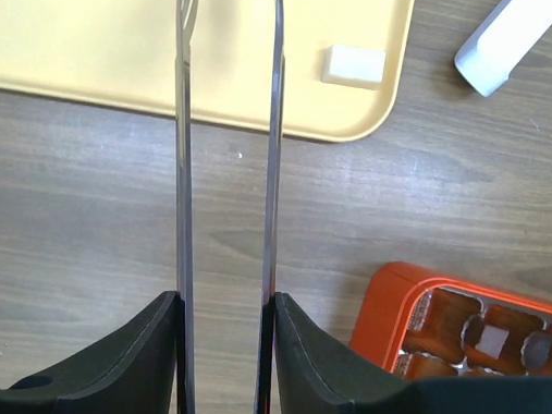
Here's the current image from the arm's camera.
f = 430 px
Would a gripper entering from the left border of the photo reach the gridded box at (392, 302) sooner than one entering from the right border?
no
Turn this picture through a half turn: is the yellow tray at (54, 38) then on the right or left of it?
right
